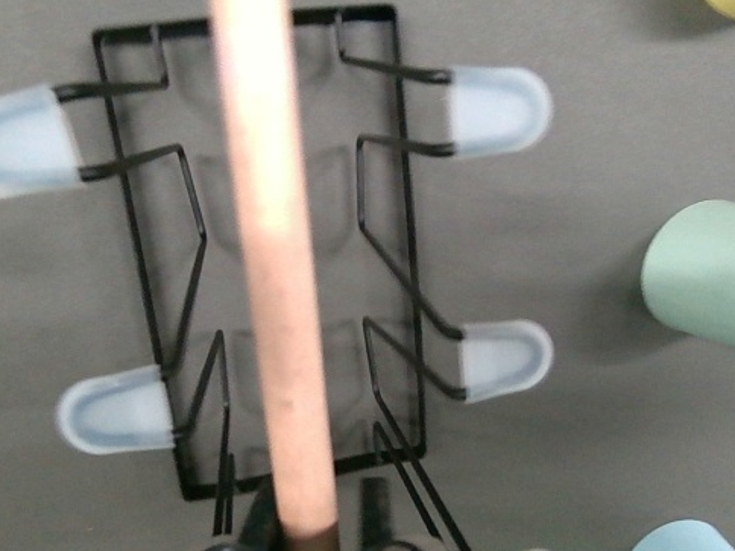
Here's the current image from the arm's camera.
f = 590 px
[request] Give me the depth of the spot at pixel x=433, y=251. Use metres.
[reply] 0.309m
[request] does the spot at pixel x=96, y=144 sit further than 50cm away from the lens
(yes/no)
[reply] no
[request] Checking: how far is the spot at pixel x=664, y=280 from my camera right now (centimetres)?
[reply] 31.6cm
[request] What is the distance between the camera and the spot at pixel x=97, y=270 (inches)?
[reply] 11.1in
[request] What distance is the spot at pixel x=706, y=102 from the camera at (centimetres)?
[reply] 31.7cm
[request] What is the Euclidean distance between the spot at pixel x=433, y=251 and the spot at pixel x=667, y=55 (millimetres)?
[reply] 156mm
